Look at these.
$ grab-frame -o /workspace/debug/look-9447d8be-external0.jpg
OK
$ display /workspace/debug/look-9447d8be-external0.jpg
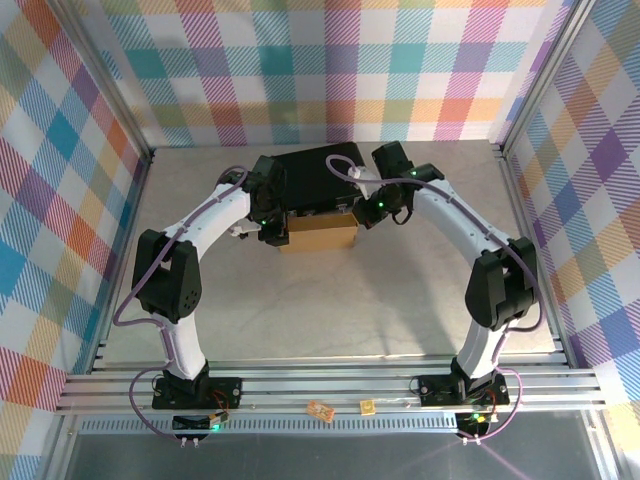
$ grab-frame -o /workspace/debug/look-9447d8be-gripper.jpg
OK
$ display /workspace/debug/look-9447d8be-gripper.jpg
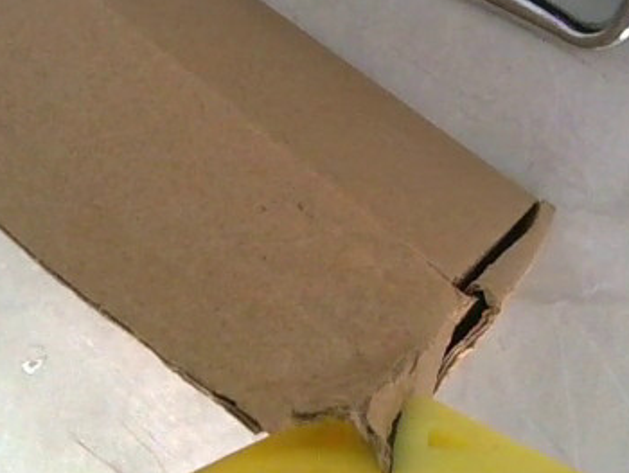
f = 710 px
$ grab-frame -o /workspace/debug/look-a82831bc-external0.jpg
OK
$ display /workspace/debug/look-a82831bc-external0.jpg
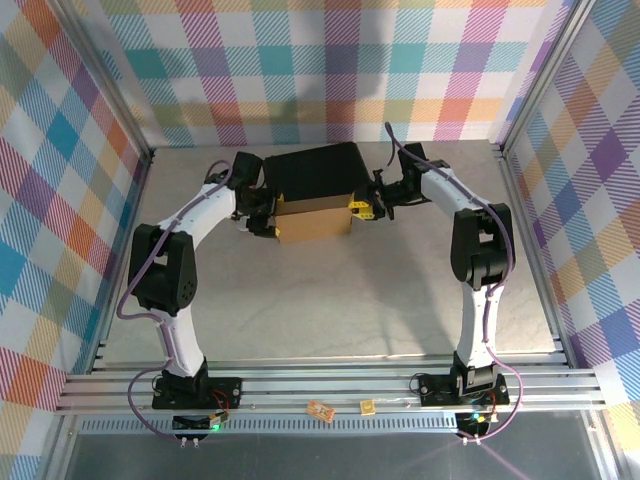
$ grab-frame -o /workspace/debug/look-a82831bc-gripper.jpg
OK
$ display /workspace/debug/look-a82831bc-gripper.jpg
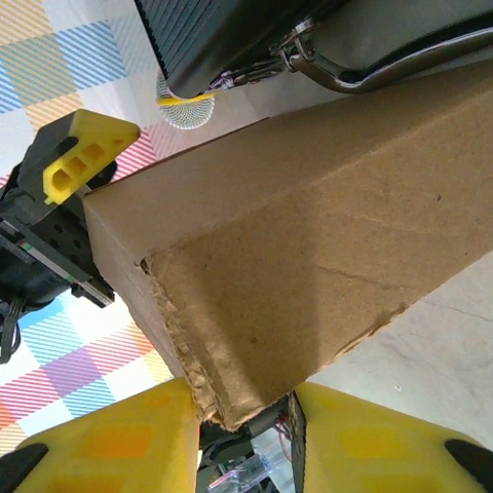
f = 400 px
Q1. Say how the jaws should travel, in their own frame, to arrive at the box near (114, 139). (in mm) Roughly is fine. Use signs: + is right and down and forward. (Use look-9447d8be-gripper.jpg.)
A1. -41, -30, 31

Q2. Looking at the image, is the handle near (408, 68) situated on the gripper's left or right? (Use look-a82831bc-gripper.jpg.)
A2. right

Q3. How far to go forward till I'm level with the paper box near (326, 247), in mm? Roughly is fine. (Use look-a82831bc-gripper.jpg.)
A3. 8

